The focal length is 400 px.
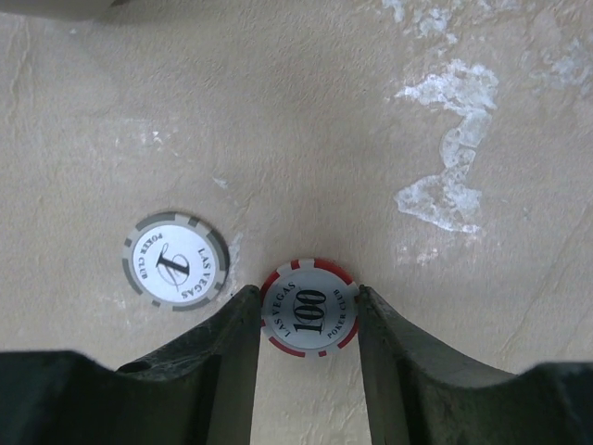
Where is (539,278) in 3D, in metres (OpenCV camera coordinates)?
(0.094, 0.022, 0.150)

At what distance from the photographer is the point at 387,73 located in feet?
0.439

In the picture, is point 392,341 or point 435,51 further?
point 435,51

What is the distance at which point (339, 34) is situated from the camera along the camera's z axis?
5.18 inches

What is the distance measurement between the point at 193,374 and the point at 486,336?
13.3 cm

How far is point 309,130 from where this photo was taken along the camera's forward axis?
0.462 ft

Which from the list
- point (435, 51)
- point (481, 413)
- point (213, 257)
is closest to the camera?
point (481, 413)

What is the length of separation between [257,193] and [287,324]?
1.99 inches

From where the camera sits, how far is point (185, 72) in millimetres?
138

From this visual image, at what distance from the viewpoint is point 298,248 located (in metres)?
0.153

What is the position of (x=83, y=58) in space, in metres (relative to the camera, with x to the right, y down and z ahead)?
(-0.072, -0.055, 0.139)

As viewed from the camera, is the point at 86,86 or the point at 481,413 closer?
the point at 481,413

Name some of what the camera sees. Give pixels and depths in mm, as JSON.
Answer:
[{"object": "bench", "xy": [472, 112], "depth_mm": 135}]

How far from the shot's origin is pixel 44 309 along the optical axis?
0.167 m

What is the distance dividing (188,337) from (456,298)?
4.21 inches

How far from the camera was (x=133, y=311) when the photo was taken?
0.540 feet

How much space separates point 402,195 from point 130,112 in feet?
0.330

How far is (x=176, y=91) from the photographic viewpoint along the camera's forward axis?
14.0 centimetres
